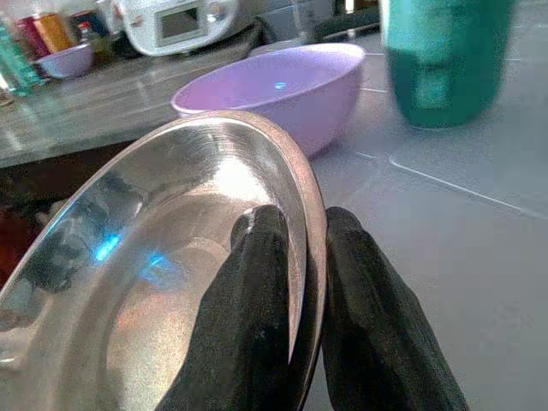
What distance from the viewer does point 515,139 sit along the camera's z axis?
199 mm

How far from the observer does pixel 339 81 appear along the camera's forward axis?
0.208m

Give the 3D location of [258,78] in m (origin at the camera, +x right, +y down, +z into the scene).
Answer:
(-0.013, -0.106, 0.298)

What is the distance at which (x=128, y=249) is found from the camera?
179mm

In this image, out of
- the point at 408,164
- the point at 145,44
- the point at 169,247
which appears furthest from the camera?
the point at 145,44

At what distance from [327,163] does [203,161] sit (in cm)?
9.4

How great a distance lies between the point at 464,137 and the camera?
0.212m

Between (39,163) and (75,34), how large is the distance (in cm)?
65.8

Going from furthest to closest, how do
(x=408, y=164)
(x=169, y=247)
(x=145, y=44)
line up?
(x=145, y=44), (x=408, y=164), (x=169, y=247)

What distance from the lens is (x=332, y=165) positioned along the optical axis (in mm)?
225

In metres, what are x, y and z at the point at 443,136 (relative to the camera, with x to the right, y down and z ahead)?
(0.107, -0.041, 0.218)

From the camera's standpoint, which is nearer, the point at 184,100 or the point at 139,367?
the point at 139,367

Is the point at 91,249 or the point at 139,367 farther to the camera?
the point at 91,249

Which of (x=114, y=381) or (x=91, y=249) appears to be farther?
(x=91, y=249)

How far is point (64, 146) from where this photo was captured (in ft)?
1.503

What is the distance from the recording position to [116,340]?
0.151 meters

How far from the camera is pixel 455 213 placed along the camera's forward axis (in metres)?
0.164

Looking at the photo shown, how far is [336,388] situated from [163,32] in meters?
0.808

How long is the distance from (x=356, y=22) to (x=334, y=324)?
1.791 ft

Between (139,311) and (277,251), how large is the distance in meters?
0.109

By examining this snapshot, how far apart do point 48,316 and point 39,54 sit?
1048 mm

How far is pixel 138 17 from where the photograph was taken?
0.751m

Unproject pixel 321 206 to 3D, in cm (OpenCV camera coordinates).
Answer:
(1.2, 0.1, 8.6)
